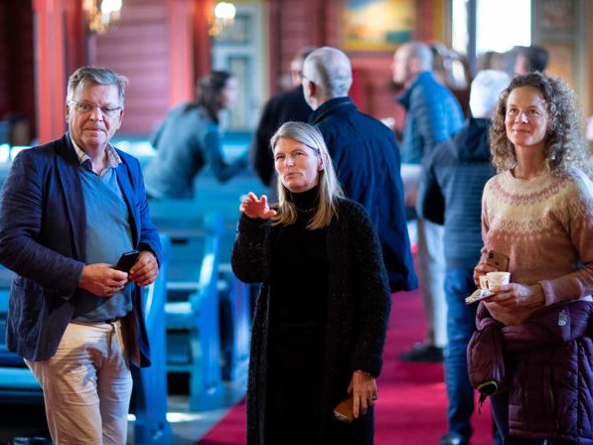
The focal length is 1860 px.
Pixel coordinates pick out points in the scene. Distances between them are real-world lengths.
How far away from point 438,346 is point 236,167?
1.61m

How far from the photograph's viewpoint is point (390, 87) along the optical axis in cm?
3290

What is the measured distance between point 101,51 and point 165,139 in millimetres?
18443

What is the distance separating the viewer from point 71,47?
18800 millimetres

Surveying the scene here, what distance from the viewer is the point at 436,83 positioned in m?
10.8

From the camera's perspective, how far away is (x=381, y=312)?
17.6ft

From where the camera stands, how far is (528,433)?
5.51 meters

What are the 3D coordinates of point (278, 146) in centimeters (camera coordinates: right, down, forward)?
(-5, -22, 544)

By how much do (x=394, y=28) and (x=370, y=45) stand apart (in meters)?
0.55

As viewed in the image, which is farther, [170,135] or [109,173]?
[170,135]

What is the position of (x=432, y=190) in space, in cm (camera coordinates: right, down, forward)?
(58, -14, 786)

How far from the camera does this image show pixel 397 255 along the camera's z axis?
7337 mm

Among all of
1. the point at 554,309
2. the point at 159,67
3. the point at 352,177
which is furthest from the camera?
the point at 159,67

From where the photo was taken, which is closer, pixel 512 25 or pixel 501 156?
pixel 501 156

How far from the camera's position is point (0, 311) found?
7950 mm

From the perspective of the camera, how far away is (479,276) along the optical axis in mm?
5535

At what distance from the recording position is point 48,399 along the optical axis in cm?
571

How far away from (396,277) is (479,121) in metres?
0.77

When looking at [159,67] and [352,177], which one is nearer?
[352,177]

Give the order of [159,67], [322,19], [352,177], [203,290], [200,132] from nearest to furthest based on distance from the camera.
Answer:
1. [352,177]
2. [203,290]
3. [200,132]
4. [159,67]
5. [322,19]

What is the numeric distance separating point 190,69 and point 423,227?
46.0 feet

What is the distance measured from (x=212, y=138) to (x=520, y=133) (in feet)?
19.1

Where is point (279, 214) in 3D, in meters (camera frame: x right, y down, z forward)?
(-0.05, -0.02, 5.47)
